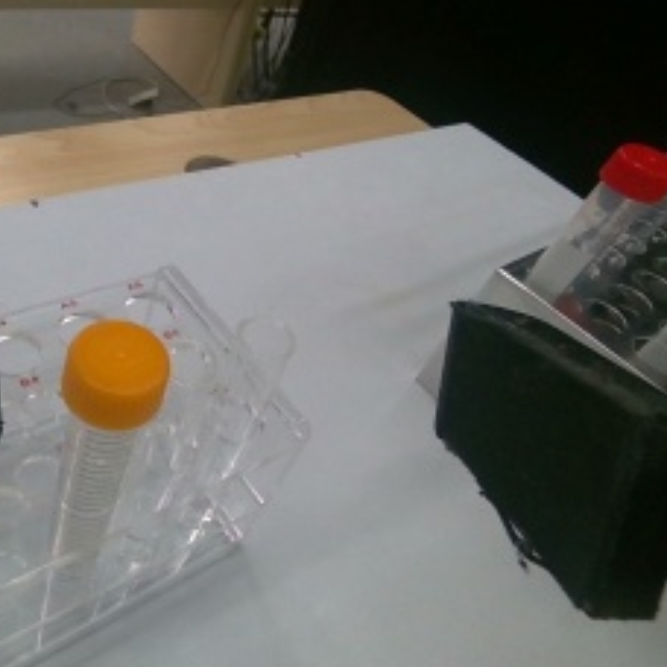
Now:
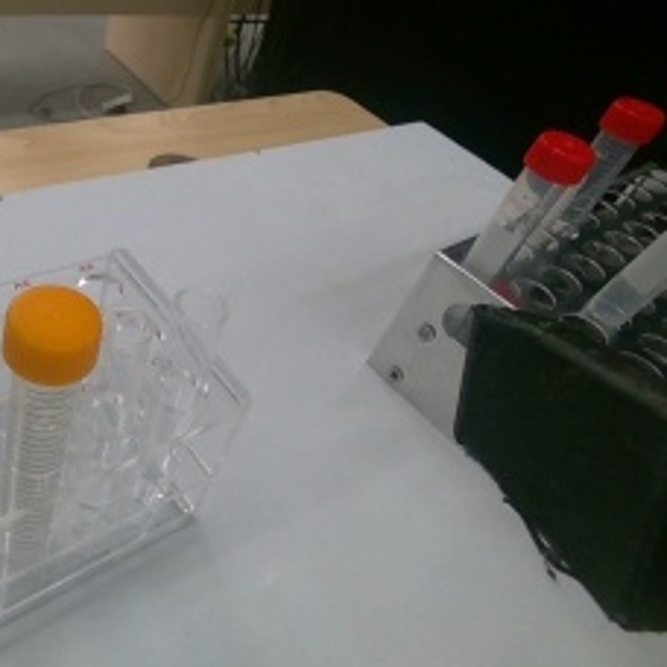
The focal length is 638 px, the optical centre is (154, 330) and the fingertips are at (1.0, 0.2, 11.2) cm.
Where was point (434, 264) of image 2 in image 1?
[494, 282]
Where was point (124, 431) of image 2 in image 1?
[177, 462]
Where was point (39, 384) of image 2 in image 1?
[101, 428]
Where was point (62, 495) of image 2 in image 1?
[112, 532]
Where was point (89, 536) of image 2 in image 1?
[134, 569]
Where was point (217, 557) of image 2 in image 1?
[265, 588]
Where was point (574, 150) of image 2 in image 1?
[657, 165]
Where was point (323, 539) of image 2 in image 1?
[374, 571]
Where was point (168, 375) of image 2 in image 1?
[223, 404]
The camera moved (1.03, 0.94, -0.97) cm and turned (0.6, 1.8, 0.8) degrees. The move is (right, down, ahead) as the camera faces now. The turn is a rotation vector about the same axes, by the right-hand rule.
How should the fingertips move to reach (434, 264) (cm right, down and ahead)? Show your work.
Match in image 1: (494, 282)
Lens distortion: small
With the camera's turn undone = (494, 282) rotated by (-0.6, -1.8, -0.8) degrees = (468, 285)
Shift in x = 468 - 434 = 34 px
Pixels from centre = 468 - 154 = 314 px
Depth = (focal length × move right - pixels from centre × move ahead) / shift = (638 × 1.03 - 314 × (-0.97)) / 34 = (657.14 - (-304.58)) / 34 = 961.72 / 34 = 28.3 cm
Right of the camera = (x - centre x) × depth / focal length = (434 - 154) × 28.3 / 638 = 12.4 cm
Down from the camera = (y - centre y) × depth / focal length = (264 - 330) × 28.3 / 638 = -2.9 cm
Offset = (right, down, depth) - fingertips = (12.4, -2.9, 28.3) - (1.0, 0.2, 11.2) = (11.4, -3.1, 17.1) cm
Between the fingers? no
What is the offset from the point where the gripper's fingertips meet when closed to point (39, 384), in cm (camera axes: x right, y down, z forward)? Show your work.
Match in image 1: (101, 428)
Lens distortion: small
With the camera's turn undone = (101, 428) rotated by (-0.6, -1.8, -0.8) degrees = (82, 436)
Shift in y = 436 - 384 = 52 px
Pixels from centre = 436 - 330 = 106 px
Depth = (focal length × move down - pixels from centre × move ahead) / shift = (638 × 0.94 - 106 × (-0.97)) / 52 = (599.72 - (-102.82)) / 52 = 702.54 / 52 = 13.5 cm
Right of the camera = (x - centre x) × depth / focal length = (39 - 154) × 13.5 / 638 = -2.4 cm
Down from the camera = (y - centre y) × depth / focal length = (384 - 330) × 13.5 / 638 = 1.1 cm
Offset = (right, down, depth) - fingertips = (-2.4, 1.1, 13.5) - (1.0, 0.2, 11.2) = (-3.4, 0.9, 2.3) cm
Between the fingers? no
